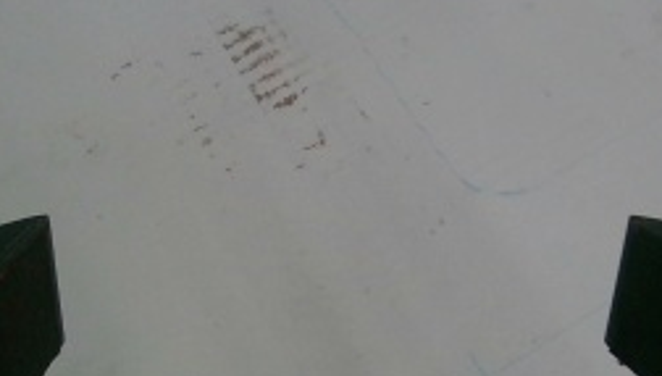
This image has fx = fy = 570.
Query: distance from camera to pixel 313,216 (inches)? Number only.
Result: 12.6
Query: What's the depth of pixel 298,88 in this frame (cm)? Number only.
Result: 35.3
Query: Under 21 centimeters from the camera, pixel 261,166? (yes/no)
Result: No.
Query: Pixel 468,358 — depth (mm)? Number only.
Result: 297
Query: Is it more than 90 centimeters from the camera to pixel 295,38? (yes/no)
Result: No.
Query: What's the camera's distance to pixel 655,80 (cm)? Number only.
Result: 37.4
